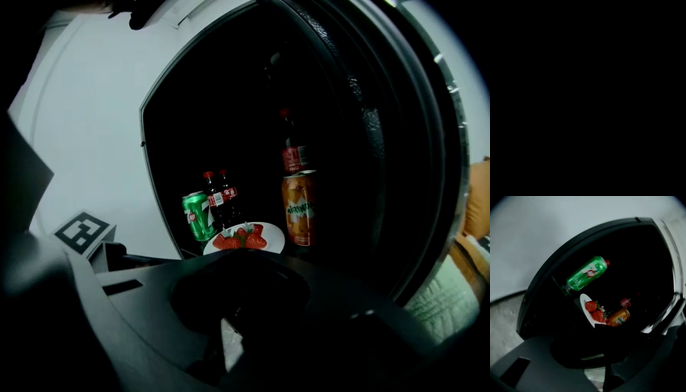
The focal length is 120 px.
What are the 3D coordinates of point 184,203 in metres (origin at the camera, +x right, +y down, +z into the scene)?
(-0.135, 0.020, 0.239)

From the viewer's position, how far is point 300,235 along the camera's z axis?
156mm

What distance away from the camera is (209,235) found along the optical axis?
0.25 meters

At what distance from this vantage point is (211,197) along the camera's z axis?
11.22 inches

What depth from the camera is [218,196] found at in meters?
0.29

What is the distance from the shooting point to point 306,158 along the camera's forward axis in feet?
0.60

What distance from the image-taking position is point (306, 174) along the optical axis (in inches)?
5.53

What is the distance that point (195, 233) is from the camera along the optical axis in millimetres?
248

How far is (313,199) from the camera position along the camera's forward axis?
0.456 ft

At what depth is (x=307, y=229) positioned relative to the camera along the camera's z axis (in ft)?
0.48

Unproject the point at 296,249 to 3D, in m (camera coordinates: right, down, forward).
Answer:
(0.081, 0.088, 0.167)
